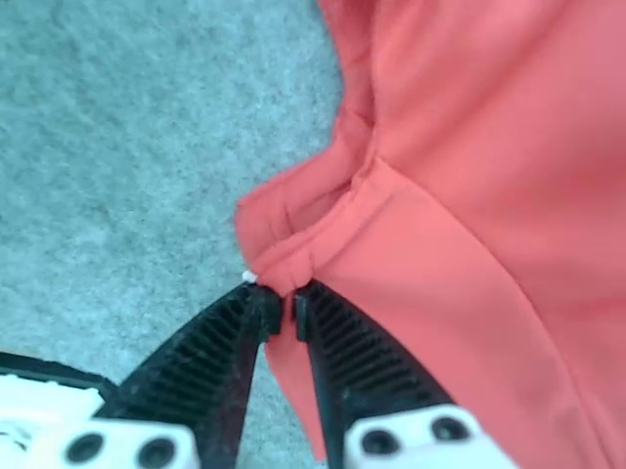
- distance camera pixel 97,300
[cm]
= 15.3
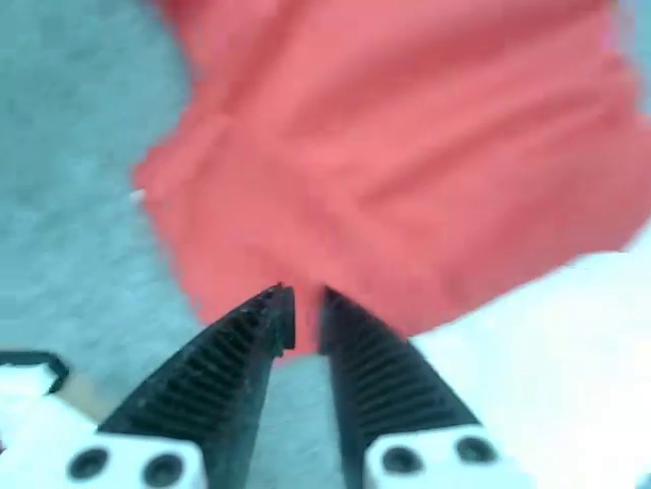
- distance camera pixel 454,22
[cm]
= 18.4
